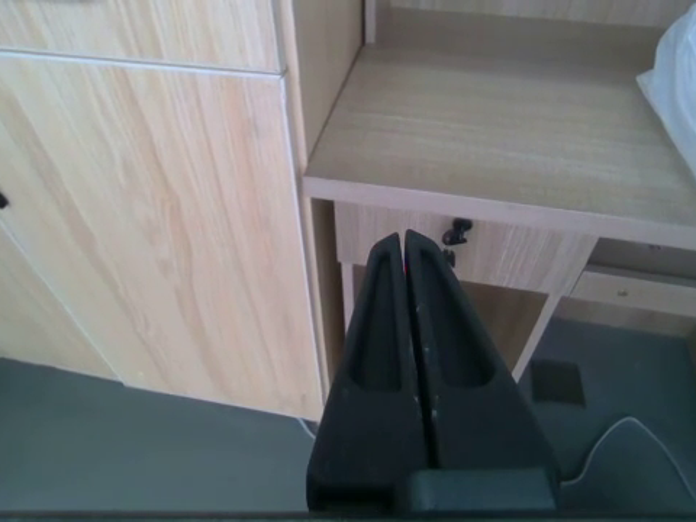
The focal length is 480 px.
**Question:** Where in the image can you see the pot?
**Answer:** can't see any pot

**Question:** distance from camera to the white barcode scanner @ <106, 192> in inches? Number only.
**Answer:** not in frame

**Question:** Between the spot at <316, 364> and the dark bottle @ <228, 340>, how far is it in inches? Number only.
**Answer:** dark bottle not visible

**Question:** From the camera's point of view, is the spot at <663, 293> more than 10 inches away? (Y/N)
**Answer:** Y

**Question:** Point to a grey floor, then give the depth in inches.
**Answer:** <64, 437>, 38.0 inches

